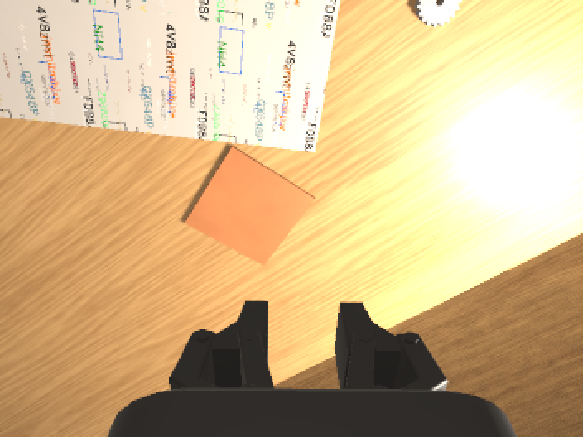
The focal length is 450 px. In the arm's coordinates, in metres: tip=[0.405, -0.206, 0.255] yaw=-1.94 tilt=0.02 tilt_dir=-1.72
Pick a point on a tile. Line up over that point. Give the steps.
Tile: at (249, 207)
Spot straight below the gripper: (286, 134)
Offset right in the image ~ -0.032 m
Offset up in the image ~ -0.077 m
Image right, in the arm's axes = (cos(yaw), sin(yaw)) = (cos(-1.94), sin(-1.94)) = (-0.361, -0.933)
Image up, in the arm's axes = (-sin(yaw), cos(yaw)) = (0.933, -0.361)
Move = offset right * image right + offset up * image up = -0.032 * (-0.361, -0.933) + (-0.077) * (0.933, -0.361) = (-0.060, 0.058) m
Target = tip + move = (0.405, -0.206) + (-0.060, 0.058) = (0.345, -0.148) m
Length of the move = sqrt((-0.060)**2 + 0.058**2) = 0.083 m
Lined up before moving (within 0.02 m)? 0.083 >= 0.02, so no
